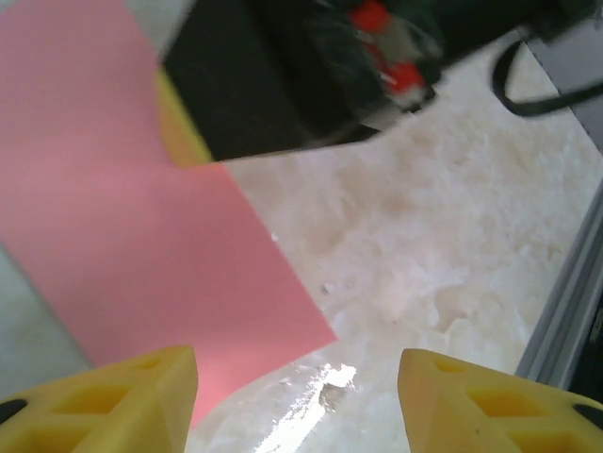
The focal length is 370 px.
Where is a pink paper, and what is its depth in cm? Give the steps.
Location: (149, 255)
Edge pixels: (22, 267), (177, 169)
Apparent size = √((177 - 22)² + (267 - 169)²) = 183 px
Real size ≈ 8.1 cm
Distance from the camera = focal length × real size / apparent size = 370 × 8.1 / 183 = 16.4 cm
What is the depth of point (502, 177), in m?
0.332
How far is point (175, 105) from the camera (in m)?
0.111
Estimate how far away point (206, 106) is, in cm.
10.5
